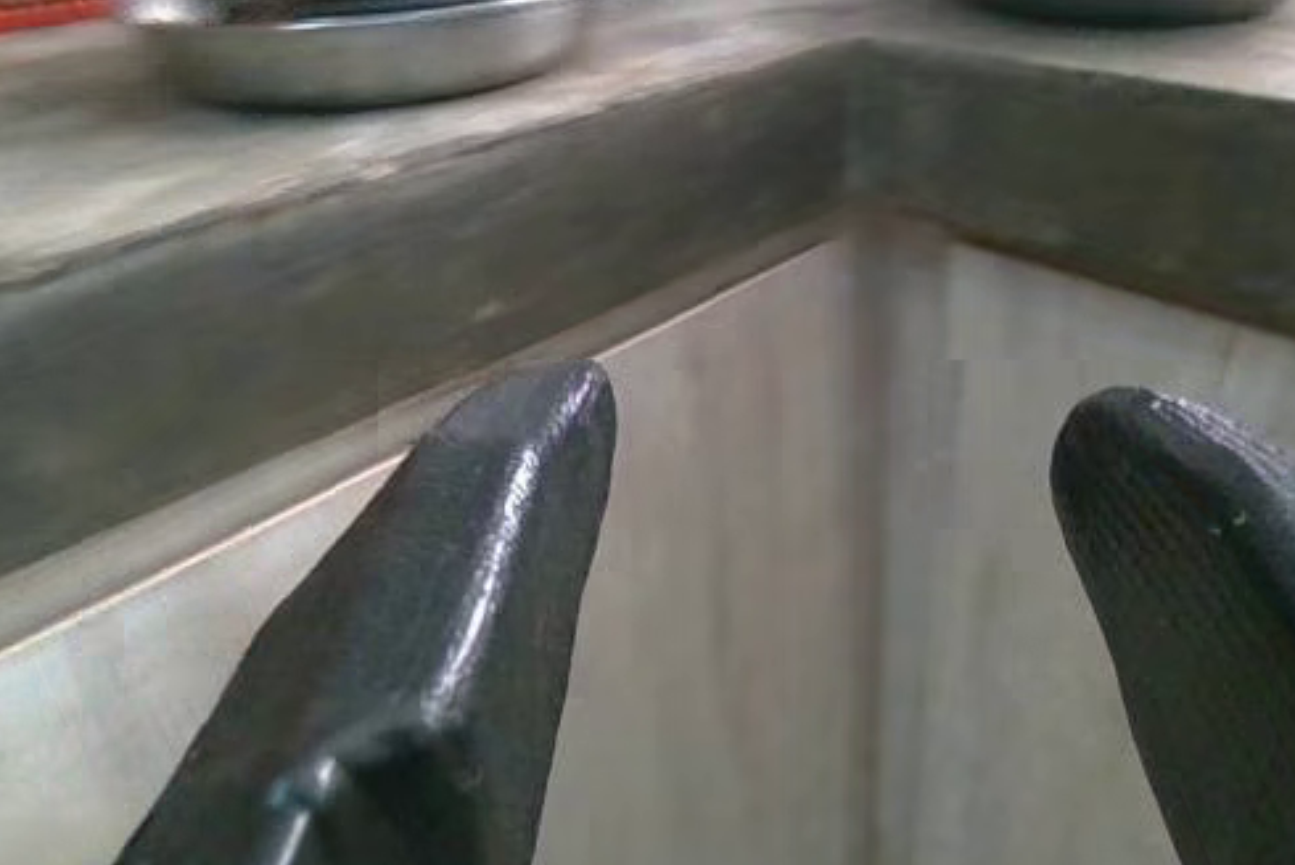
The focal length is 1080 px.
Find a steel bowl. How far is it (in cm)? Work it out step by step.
Pixel: (373, 59)
Edge pixels: (148, 49), (583, 32)
Apparent span = √((583 − 148)² + (49 − 32)²) = 435 px
Actual span ≈ 15.7 cm
Depth = focal length × actual span / apparent span = 1080 × 15.7 / 435 = 39.0 cm
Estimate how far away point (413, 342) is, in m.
0.344
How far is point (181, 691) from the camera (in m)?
0.321
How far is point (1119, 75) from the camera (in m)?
0.393
